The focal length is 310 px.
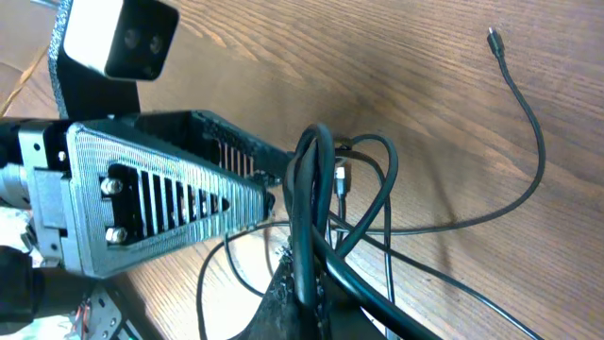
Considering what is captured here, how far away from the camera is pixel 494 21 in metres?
0.331

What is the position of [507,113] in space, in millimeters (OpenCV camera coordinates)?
(208, -55, 303)

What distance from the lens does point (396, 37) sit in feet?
1.221

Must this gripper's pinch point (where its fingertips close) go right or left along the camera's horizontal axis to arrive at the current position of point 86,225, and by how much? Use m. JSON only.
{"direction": "left", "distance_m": 0.084}

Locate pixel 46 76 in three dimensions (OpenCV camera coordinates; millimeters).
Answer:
(-565, -205, 678)

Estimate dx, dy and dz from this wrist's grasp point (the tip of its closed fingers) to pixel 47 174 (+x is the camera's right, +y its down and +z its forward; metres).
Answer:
(-0.104, -0.032, 0.030)

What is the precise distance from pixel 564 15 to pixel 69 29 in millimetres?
419

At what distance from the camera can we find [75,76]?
0.503ft

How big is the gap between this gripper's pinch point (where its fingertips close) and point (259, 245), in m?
0.288

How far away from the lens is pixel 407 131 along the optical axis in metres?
0.337

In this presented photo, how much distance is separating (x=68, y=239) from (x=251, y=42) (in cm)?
40.4

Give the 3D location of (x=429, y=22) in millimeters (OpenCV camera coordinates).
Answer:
(155, -173, 360)

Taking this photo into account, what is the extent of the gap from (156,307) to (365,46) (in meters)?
0.438

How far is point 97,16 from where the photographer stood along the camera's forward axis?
136 mm

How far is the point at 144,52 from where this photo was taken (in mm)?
157

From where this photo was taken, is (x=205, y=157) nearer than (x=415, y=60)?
Yes

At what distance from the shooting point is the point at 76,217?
12.1 centimetres

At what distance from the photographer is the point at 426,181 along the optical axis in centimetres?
31.6

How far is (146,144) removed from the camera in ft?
0.399

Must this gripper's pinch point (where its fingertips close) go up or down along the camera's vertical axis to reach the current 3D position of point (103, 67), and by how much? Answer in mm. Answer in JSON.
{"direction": "up", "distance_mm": 81}

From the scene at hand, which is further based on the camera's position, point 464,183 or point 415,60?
point 415,60

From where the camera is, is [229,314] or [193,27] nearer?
[229,314]

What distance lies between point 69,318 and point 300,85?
1.450ft

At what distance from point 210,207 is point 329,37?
13.82 inches

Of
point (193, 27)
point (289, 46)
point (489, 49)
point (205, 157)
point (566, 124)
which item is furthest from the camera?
point (193, 27)

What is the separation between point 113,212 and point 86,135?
32 mm

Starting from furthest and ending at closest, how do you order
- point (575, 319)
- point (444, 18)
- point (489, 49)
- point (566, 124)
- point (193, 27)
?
point (193, 27) > point (444, 18) > point (489, 49) > point (566, 124) > point (575, 319)
